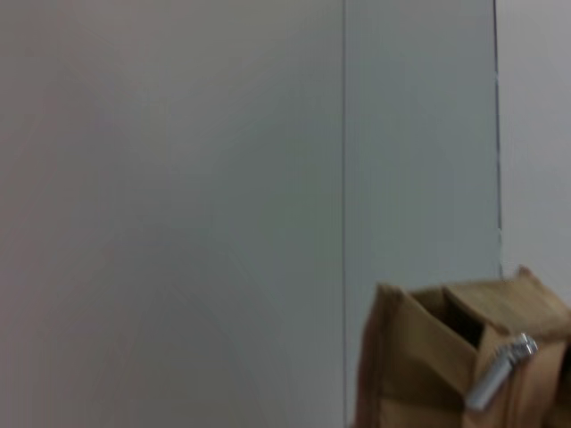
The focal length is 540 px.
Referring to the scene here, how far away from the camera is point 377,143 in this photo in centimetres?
65.4

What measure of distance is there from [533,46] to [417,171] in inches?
12.14

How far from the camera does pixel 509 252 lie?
0.85 m

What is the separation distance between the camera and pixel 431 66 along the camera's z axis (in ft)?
2.44

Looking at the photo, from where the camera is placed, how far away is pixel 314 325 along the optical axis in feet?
1.85

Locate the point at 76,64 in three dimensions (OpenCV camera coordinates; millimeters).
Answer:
(-150, -112, 404)

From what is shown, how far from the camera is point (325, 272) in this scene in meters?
0.58

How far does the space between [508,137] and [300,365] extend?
528 mm

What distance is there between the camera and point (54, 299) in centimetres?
39.0

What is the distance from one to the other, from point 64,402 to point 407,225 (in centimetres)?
45.2

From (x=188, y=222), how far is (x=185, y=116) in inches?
3.58

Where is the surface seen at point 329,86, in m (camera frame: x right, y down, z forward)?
(0.055, -0.142, 0.596)

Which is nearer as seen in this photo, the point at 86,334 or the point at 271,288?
the point at 86,334

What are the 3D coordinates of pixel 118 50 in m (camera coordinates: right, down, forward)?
(-0.125, -0.129, 0.426)

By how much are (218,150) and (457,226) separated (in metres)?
0.43

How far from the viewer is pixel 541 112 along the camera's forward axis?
821 mm

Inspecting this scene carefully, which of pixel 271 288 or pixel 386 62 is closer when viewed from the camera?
pixel 271 288

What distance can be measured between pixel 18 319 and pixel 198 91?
23.2cm

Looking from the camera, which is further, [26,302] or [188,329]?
[188,329]

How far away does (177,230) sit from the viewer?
456 millimetres

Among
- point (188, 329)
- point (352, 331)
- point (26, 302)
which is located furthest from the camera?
point (352, 331)

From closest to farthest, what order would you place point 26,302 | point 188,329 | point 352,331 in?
point 26,302
point 188,329
point 352,331

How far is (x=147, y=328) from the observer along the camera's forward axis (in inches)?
17.16
